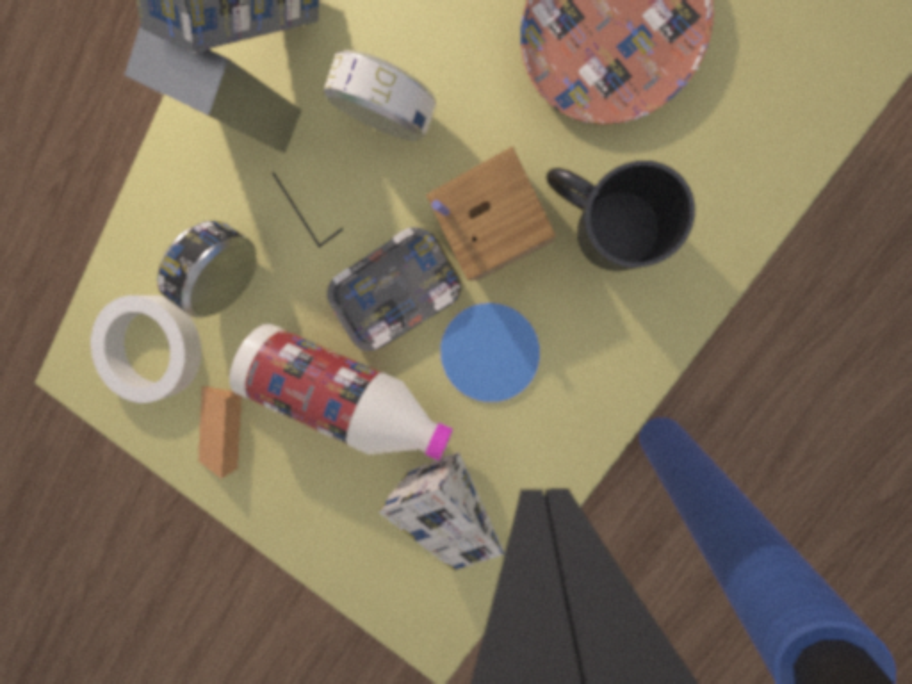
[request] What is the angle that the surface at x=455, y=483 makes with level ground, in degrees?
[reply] 90
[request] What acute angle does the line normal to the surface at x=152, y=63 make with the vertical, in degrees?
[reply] 0
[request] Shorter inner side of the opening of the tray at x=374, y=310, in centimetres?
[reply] 6.4
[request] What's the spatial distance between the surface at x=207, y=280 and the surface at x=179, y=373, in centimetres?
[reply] 12.1
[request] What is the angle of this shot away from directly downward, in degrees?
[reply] 12
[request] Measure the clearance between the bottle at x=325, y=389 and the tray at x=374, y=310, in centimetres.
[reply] 1.2
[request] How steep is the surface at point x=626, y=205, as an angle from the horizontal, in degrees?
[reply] 0
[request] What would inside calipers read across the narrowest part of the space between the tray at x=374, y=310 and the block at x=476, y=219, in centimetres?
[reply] 1.2
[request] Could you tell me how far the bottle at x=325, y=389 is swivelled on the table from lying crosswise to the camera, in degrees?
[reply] 22
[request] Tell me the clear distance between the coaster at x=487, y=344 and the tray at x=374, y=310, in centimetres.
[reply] 1.1
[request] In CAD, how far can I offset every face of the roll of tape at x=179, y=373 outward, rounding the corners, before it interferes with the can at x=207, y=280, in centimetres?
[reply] 3.1
